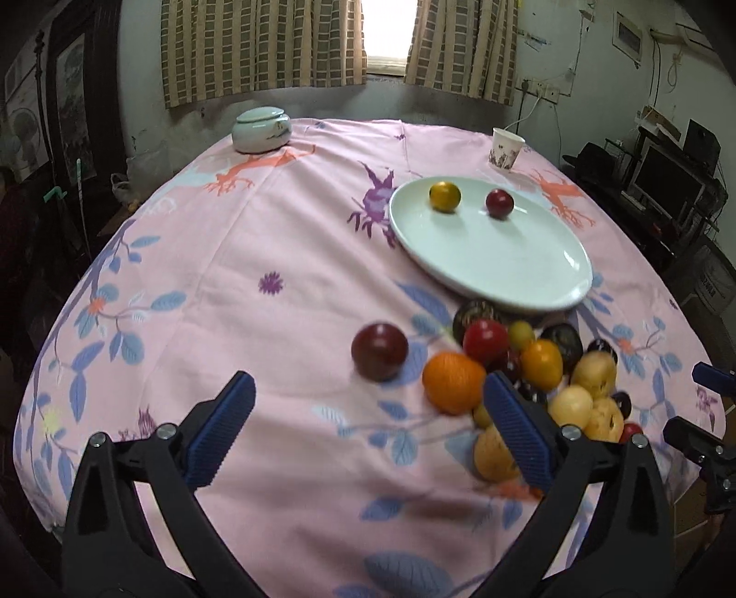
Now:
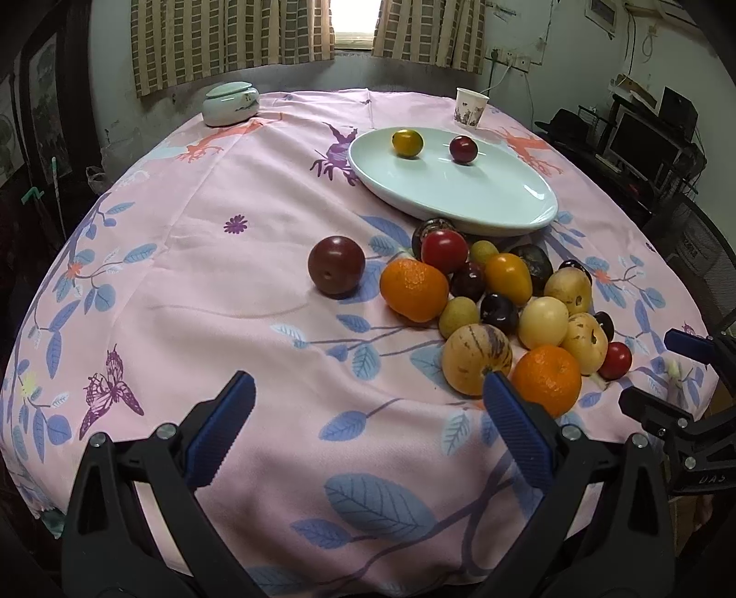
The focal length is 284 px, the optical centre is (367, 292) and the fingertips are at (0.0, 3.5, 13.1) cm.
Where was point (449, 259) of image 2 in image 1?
[490, 351]
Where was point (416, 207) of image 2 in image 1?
[459, 285]
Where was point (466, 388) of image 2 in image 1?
[493, 477]
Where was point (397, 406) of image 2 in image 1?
[432, 496]
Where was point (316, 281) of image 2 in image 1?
[358, 367]
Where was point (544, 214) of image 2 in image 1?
[580, 288]
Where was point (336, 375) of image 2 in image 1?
[376, 464]
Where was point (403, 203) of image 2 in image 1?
[445, 278]
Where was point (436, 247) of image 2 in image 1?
[479, 341]
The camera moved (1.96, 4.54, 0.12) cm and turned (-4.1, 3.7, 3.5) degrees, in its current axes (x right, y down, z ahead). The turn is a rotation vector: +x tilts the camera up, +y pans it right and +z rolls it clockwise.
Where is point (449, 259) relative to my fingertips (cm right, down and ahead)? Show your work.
Same point in image 1: (490, 351)
Lens distortion: too large to triangulate
Depth: about 18.4 cm
Right of the camera = (x - centre x) * depth / focal length = (449 - 367) * 18.4 / 284 = 5.3 cm
Down from the camera = (y - centre y) * depth / focal length = (259 - 292) * 18.4 / 284 = -2.1 cm
Offset = (right, down, depth) - fingertips = (5.3, -2.1, 18.4) - (0.0, 3.5, 13.1) = (5.3, -5.6, 5.3) cm
If I closed now, would that point be between the fingertips? no
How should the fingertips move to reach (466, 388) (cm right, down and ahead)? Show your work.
Same point in image 1: (493, 477)
Lens distortion: too large to triangulate
Depth: about 14.3 cm
Right of the camera: about 5.4 cm
Down from the camera: about 5.3 cm
Offset = (right, down, depth) - fingertips = (5.4, 5.3, 14.3) - (0.0, 3.5, 13.1) = (5.4, 1.8, 1.2) cm
If I closed now, would that point be between the fingertips? no
